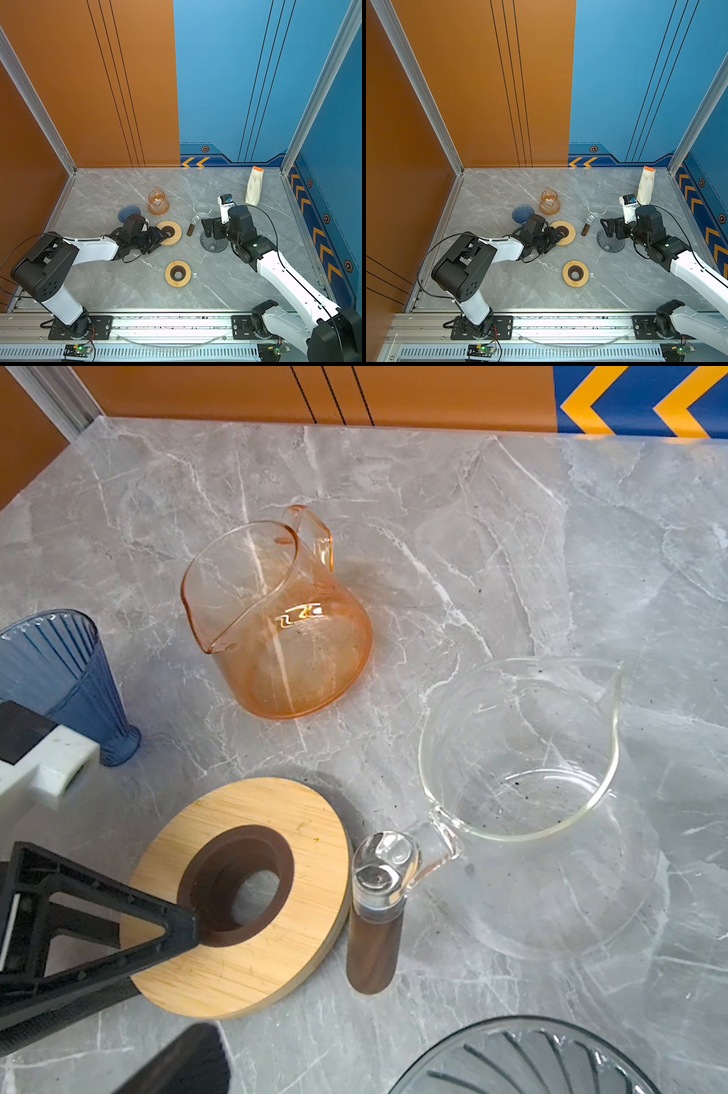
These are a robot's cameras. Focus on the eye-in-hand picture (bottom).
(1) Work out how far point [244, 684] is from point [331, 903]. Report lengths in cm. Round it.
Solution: approx 18 cm
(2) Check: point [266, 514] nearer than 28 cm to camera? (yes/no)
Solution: no
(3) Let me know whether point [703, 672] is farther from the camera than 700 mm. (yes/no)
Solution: no
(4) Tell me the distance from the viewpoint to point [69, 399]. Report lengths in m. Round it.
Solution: It's about 0.79 m away.
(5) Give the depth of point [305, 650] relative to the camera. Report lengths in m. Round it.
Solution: 0.42 m.
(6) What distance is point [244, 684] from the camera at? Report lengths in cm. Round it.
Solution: Estimated at 42 cm.
